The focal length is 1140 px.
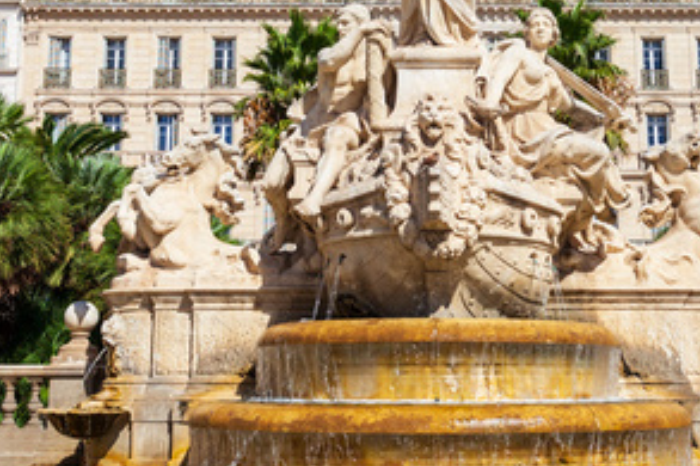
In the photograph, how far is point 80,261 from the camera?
23.7 meters

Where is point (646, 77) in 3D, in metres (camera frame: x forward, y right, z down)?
(48.75, 12.98, -6.79)

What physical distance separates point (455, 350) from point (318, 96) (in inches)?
175

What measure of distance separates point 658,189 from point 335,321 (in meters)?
4.26

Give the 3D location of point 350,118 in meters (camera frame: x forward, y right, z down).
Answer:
(11.88, 0.00, -1.20)

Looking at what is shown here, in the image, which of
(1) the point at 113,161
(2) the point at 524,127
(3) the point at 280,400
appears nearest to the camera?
(3) the point at 280,400

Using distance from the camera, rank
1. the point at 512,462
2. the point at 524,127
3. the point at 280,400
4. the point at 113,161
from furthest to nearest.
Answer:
the point at 113,161
the point at 524,127
the point at 280,400
the point at 512,462

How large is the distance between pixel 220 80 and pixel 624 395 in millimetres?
40235

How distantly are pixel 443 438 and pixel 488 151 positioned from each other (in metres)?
3.74

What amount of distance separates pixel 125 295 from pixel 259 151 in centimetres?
1845

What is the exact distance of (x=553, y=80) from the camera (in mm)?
11766

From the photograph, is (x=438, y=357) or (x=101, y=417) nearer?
(x=438, y=357)

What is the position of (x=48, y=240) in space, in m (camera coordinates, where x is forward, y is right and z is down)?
(22.56, -5.79, 0.11)

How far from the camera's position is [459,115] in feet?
34.4

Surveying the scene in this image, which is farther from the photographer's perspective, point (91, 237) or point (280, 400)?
point (91, 237)

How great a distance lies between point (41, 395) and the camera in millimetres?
12694

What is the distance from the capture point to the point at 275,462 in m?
8.47

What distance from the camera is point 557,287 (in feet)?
37.0

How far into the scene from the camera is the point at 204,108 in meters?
49.1

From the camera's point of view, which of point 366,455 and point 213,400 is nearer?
point 366,455

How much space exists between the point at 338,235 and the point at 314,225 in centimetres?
47

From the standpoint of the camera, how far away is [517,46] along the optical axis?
11.8 metres

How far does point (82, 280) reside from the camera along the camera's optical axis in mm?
23961
